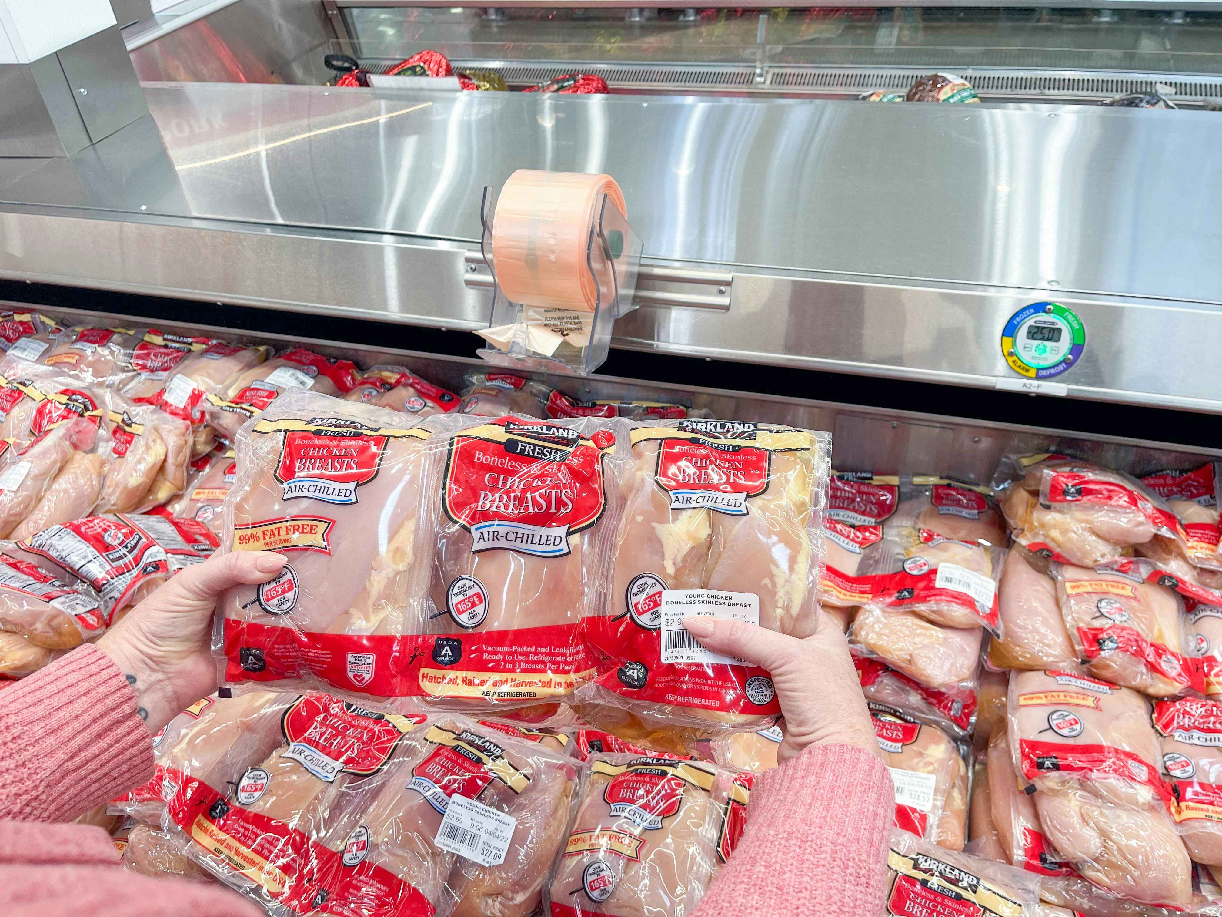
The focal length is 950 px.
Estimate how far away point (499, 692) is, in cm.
71.1
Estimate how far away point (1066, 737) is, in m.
0.875
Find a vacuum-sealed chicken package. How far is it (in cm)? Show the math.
Pixel: (330, 549)
Endpoints: (320, 686), (340, 400)
Apparent size = √((340 - 320)² + (686 - 400)²) = 287 px
Physical size ≈ 22.4 cm
Depth = focal length × physical size / apparent size = 950 × 22.4 / 287 = 74.1 cm
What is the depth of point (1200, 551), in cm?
95.6
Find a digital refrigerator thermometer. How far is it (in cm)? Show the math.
Pixel: (1043, 340)
Endpoints: (1001, 351), (1085, 328)
Apparent size = √((1085 - 1001)² + (351 - 328)²) = 87 px
Physical size ≈ 7.9 cm
Depth = focal length × physical size / apparent size = 950 × 7.9 / 87 = 86.3 cm
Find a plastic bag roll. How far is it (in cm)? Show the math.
Pixel: (549, 236)
Endpoints: (537, 304), (561, 172)
Apparent size = √((561 - 537)² + (304 - 172)²) = 134 px
Physical size ≈ 12.0 cm
Depth = focal length × physical size / apparent size = 950 × 12.0 / 134 = 85.1 cm
